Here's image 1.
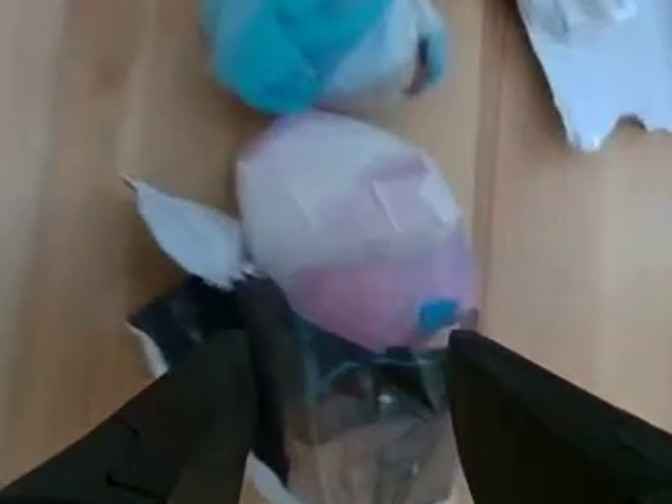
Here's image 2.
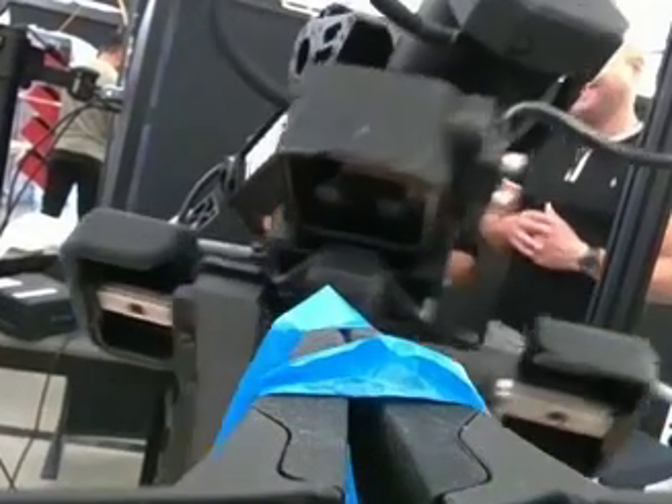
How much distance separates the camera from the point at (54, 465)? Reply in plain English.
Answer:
Looking through the camera, the point at (54, 465) is about 223.0 cm away.
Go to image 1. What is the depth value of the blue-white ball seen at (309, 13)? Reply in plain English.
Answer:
Judging by eye, the blue-white ball seen at (309, 13) is 12.5 cm from the camera.
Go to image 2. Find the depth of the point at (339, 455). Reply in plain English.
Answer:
In camera coordinates, the point at (339, 455) has a depth of 6.6 cm.
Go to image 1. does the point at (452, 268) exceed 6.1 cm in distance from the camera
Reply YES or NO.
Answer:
YES
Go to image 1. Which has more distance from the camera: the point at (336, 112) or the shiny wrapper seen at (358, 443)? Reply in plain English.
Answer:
For the shiny wrapper seen at (358, 443) versus the point at (336, 112), the deeper object is the point at (336, 112).
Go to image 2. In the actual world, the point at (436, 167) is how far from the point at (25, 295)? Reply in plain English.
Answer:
Measured point to point, the point at (436, 167) and the point at (25, 295) are 84.7 cm apart.
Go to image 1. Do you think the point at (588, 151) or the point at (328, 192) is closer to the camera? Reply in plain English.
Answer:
Of the point at (328, 192) and the point at (588, 151), the one nearer the lens is the point at (328, 192).
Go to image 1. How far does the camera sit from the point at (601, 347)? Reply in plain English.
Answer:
The depth at the point at (601, 347) is 18.0 cm.
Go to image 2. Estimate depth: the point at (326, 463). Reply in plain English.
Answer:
The distance from the camera to the point at (326, 463) is 6.3 cm.
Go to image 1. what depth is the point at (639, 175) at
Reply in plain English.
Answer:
Along the camera's viewing axis, the point at (639, 175) is 19.0 cm out.
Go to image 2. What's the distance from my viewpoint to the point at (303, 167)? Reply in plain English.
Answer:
The distance between the camera and the point at (303, 167) comes out to 19.3 cm.
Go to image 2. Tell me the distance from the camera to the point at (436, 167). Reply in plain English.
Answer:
Along the camera's viewing axis, the point at (436, 167) is 18.4 cm out.
